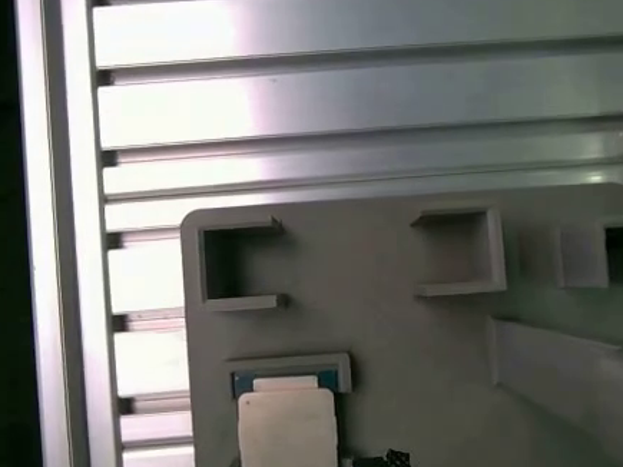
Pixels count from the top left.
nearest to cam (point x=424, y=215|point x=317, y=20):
Point x=424, y=215
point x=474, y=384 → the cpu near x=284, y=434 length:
9.2 centimeters
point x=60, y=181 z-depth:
28.4 centimeters
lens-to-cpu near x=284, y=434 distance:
24.8 centimeters
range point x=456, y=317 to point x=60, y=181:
20.1 centimeters
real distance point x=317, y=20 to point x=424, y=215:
11.7 centimeters
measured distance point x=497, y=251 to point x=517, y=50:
11.5 centimeters
